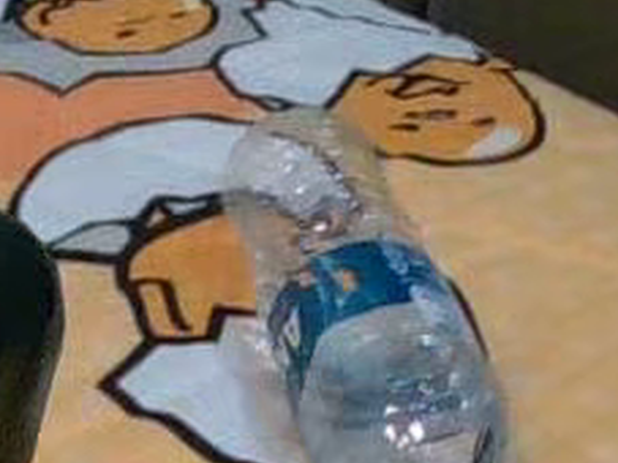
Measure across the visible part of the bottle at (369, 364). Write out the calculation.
Actual size ~ 6.1 cm
Endpoints: (286, 391), (476, 332)
Size in the image = sqrt((476 - 286)**2 + (391 - 332)**2) = 199 px
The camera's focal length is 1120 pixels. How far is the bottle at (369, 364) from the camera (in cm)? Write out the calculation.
Distance = focal length * actual size / size in the image = 1120 * 6.1 / 199 = 34.3 cm
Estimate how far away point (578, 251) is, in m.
0.45
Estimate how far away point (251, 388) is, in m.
0.36
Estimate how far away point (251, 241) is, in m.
0.42
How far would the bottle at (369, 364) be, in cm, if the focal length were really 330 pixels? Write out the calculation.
Distance = focal length * actual size / size in the image = 330 * 6.1 / 199 = 10.1 cm
